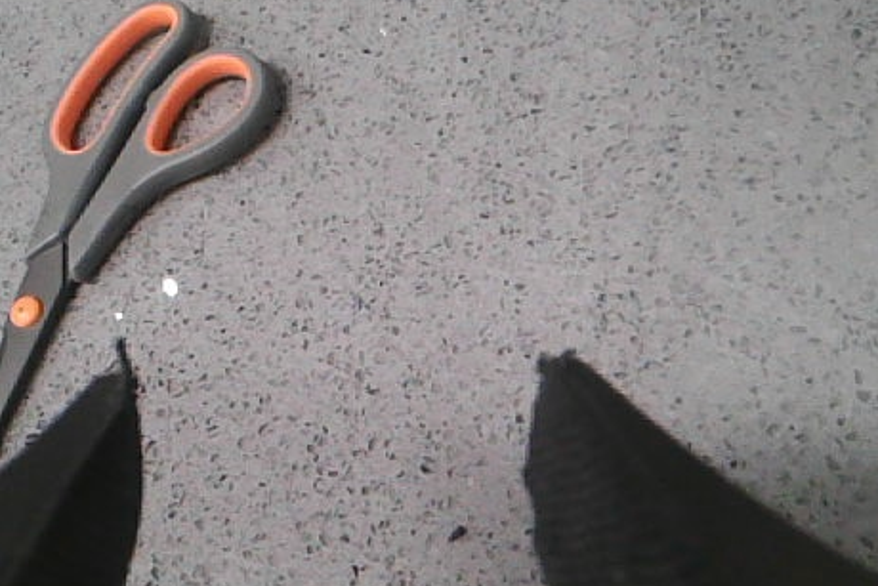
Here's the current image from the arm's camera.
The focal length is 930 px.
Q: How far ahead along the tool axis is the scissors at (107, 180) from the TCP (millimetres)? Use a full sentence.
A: For the fingertips to be even with the scissors at (107, 180), the arm must advance 188 millimetres.
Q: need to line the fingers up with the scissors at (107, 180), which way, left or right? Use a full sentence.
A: To grasp the scissors at (107, 180), the jaws have to slide left.
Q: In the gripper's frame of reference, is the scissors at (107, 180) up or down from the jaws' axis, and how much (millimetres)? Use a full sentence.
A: In the end effector's frame, the vertical correction needed to align with the scissors at (107, 180) is 36 millimetres down.
